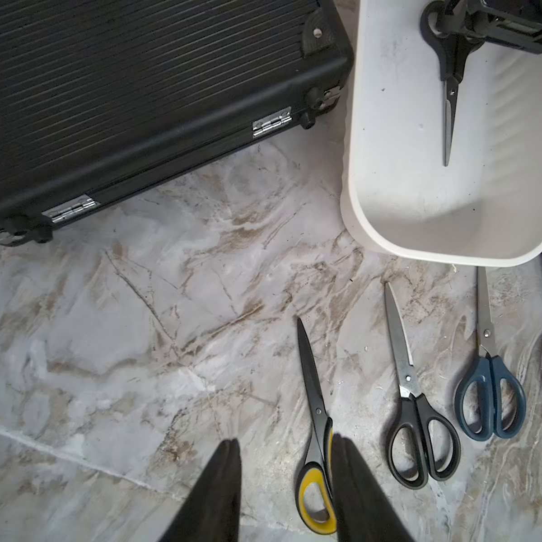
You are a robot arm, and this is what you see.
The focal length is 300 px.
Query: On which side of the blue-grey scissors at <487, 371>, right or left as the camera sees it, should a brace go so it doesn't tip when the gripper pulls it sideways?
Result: Left
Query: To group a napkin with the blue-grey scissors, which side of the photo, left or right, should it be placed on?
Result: Right
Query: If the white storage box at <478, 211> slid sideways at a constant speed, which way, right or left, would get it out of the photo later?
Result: Left
